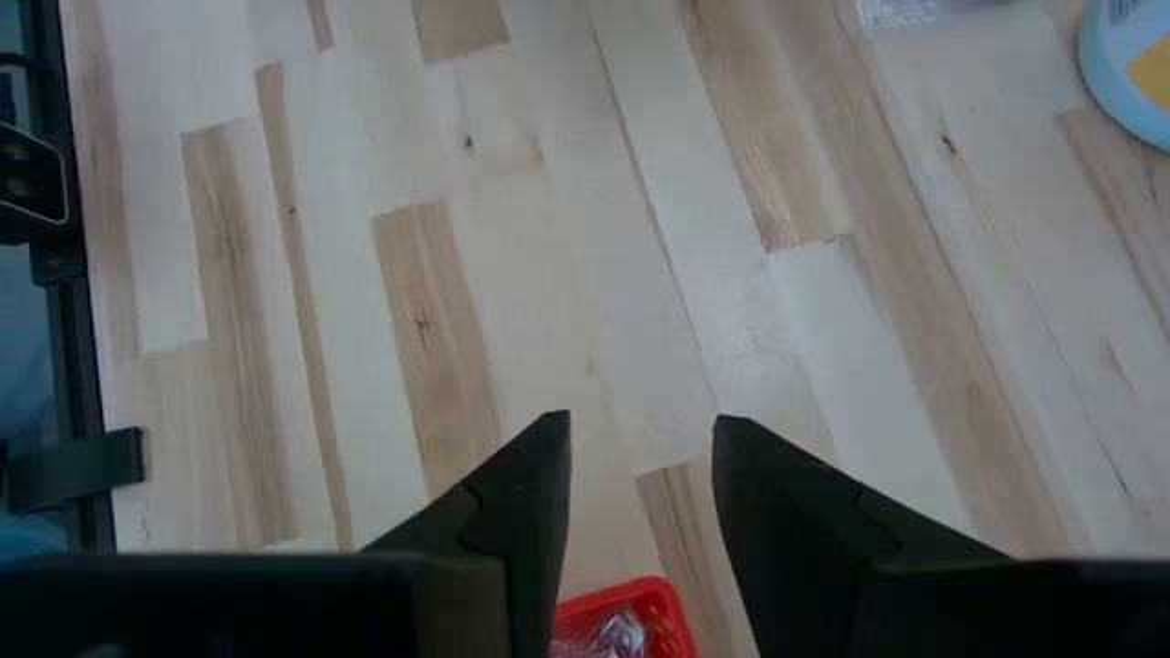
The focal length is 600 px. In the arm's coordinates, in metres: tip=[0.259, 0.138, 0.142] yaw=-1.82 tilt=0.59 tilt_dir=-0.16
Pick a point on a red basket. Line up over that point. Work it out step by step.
Red basket: at (648, 593)
Going straight down, the gripper lands at: (632, 455)
Offset right in the image ≈ 0.004 m
Offset up in the image ≈ -0.048 m
Image right, in the arm's axes = (cos(yaw), sin(yaw)) = (cos(-1.82), sin(-1.82)) = (-0.247, -0.969)
Image up, in the arm's axes = (-sin(yaw), cos(yaw)) = (0.969, -0.247)
Move = offset right × image right + offset up × image up = 0.004 × (-0.247, -0.969) + (-0.048) × (0.969, -0.247) = (-0.048, 0.008) m
Goal = tip + move = (0.259, 0.138) + (-0.048, 0.008) = (0.211, 0.146) m
Distance to move = √((-0.048)² + 0.008²) = 0.049 m
Lined up before moving (within 0.02 m)? 0.049 ≥ 0.02, so no
